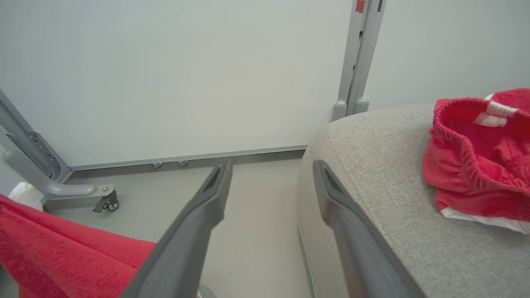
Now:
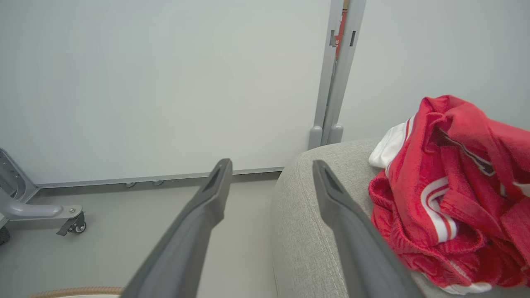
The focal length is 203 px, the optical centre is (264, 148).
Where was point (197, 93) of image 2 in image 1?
[219, 70]
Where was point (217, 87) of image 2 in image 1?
[239, 62]
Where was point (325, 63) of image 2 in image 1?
[350, 32]
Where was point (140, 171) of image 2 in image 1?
[166, 151]
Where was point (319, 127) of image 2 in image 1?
[343, 102]
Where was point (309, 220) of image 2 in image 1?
[344, 183]
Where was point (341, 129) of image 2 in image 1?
[366, 103]
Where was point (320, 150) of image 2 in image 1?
[350, 118]
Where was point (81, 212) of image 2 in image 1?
[113, 191]
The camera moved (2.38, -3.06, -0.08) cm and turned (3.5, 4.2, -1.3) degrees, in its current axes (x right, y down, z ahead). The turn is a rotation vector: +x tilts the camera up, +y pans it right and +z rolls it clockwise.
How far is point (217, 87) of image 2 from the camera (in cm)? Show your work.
Same point in image 1: (239, 62)
Lens distortion: small
With the camera's turn undone = (239, 62) rotated by (-3.5, -4.2, 1.3) degrees = (226, 75)
Shift in y = 75 - 87 = -12 px
Pixels from centre = 75 - 148 = -73 px
Depth = (focal length × move down - pixels from centre × move ahead) / shift = (203 × (-3.06) - (-73) × (-0.08)) / (-12) = (-621.18 - 5.84) / (-12) = -627.02 / (-12) = 52.3 cm
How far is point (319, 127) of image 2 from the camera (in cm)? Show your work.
Same point in image 1: (343, 102)
Lens distortion: small
With the camera's turn undone = (343, 102) rotated by (-3.5, -4.2, 1.3) degrees = (326, 117)
Shift in y = 117 - 127 = -10 px
Pixels from centre = 117 - 148 = -31 px
Depth = (focal length × move down - pixels from centre × move ahead) / shift = (203 × (-3.06) - (-31) × (-0.08)) / (-10) = (-621.18 - 2.48) / (-10) = -623.66 / (-10) = 62.4 cm
